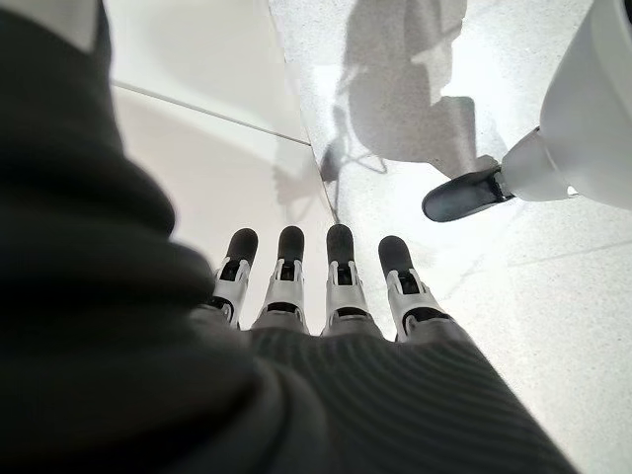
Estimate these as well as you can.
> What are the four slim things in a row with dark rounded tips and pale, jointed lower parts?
They are the fingers of your robotic hand.
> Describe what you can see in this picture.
A robotic hand with black-tipped fingers and a thumb is held open over a pale surface with shadows on it, with dark ribbed material close to the camera.
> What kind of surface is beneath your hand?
A pale, partly speckled surface with seams
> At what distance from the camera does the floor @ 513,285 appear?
19.4 in
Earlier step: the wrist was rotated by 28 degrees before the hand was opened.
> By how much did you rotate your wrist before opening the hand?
28 degrees
